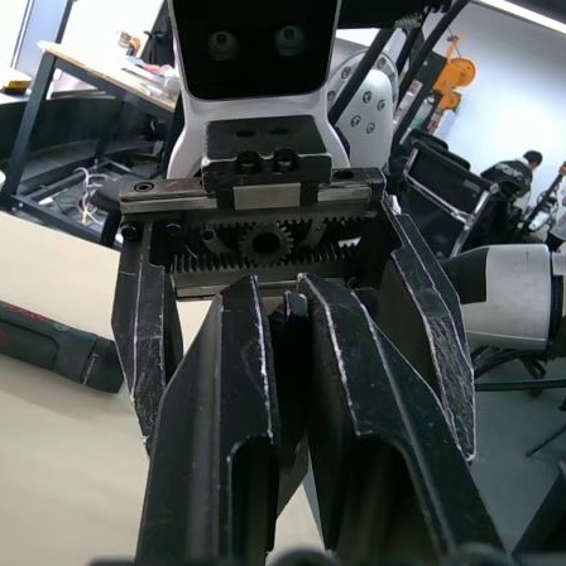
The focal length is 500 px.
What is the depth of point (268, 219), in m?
0.137
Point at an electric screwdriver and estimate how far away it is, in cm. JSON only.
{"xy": [6, 329], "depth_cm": 37.9}
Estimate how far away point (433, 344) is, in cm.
9.5
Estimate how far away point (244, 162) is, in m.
0.129
